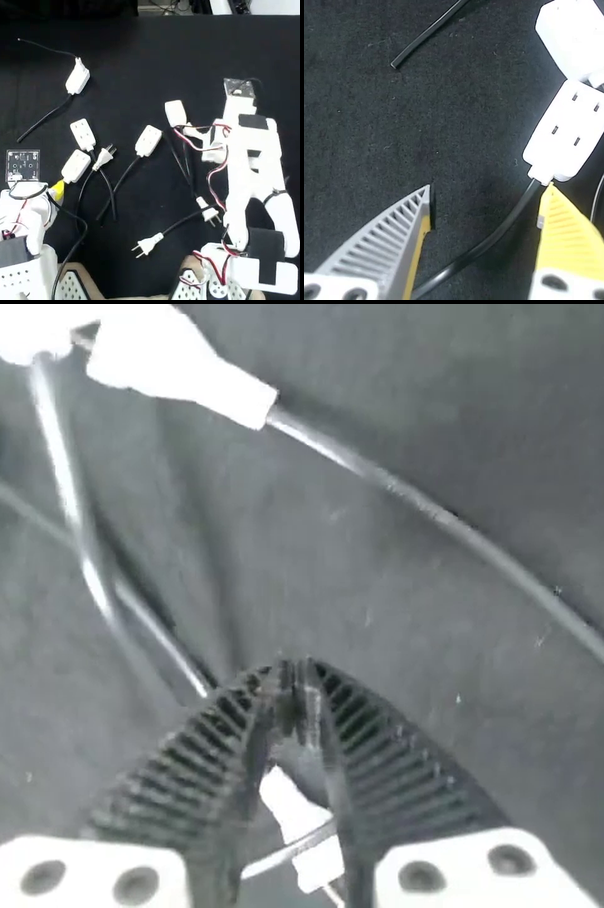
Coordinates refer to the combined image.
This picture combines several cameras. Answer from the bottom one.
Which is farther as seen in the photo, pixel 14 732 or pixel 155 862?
pixel 14 732

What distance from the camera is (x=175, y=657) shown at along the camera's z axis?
0.552 feet

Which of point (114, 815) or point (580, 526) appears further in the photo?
point (580, 526)

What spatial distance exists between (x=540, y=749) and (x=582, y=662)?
30 mm

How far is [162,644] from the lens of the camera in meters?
0.167

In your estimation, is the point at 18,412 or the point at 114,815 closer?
the point at 114,815

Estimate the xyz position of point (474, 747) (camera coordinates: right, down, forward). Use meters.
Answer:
(0.052, 0.042, 0.170)

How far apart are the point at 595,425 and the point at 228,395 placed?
8.8cm

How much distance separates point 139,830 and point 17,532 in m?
0.106

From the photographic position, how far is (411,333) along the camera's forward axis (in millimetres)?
132

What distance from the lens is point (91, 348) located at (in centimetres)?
13.9

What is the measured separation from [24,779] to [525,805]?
0.520 feet

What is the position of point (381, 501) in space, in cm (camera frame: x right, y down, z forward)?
(2.1, -2.7, 14.7)

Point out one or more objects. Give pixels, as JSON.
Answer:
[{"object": "thin black cord", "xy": [155, 637]}]

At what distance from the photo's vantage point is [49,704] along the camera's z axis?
0.178 meters

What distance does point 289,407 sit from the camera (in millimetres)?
141

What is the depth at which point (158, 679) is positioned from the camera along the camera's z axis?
0.172 metres

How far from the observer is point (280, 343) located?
136 mm
